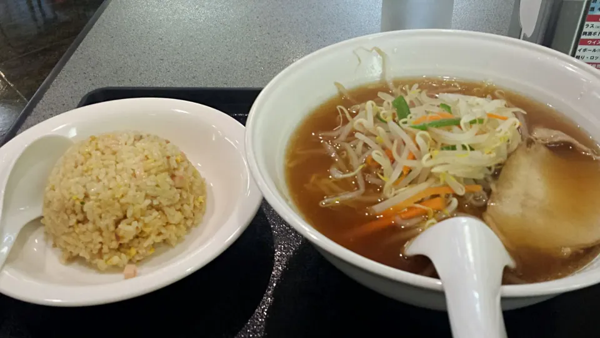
> is the shredded carrot at (425, 196) closer than 230 mm to the camera
Write 1 for yes and 0 for no.
0
> Guess how far pixel (97, 256) is from the lens. Use millimetres.
396
> If I'm looking through this camera, how far away is pixel (80, 268)? Use millimetres.
397
> I want the one farther from the camera, pixel (389, 69) or pixel (400, 233).
pixel (389, 69)
> In three-dimensional space, how far apart are the shredded carrot at (425, 196) and pixel (389, 69)? Use millimetres.
115
